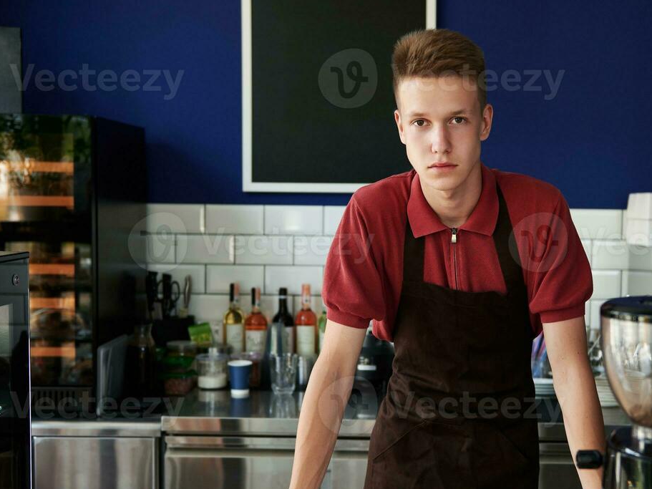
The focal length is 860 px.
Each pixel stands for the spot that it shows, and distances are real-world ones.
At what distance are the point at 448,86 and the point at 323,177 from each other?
5.92ft

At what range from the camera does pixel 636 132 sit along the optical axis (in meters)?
3.41

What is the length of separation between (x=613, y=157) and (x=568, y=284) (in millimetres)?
1791

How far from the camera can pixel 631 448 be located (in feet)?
3.44

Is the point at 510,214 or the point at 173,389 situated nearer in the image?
the point at 510,214

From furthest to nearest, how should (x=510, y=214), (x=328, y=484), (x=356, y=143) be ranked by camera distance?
(x=356, y=143)
(x=328, y=484)
(x=510, y=214)

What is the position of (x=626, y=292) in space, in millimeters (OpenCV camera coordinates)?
(1237, 197, 3432)

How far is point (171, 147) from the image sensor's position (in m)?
3.62

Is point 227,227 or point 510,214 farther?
point 227,227

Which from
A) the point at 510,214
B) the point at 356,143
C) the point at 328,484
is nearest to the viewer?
the point at 510,214

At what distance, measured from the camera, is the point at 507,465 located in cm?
205

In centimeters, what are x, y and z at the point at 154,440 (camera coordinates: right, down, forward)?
(-58, 67, 298)

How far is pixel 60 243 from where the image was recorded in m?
3.08

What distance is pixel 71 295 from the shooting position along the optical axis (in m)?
3.10

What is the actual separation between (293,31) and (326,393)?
213 cm

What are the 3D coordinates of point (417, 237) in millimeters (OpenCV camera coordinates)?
(218, -17, 2025)

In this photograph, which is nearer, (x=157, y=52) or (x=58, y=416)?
(x=58, y=416)

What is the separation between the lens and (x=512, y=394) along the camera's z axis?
2109mm

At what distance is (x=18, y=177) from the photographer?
3063mm

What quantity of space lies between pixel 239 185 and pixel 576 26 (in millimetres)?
1527

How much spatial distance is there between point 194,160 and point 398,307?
5.73 feet

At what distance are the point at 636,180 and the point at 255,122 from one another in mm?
1581

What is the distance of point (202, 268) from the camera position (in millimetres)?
3621
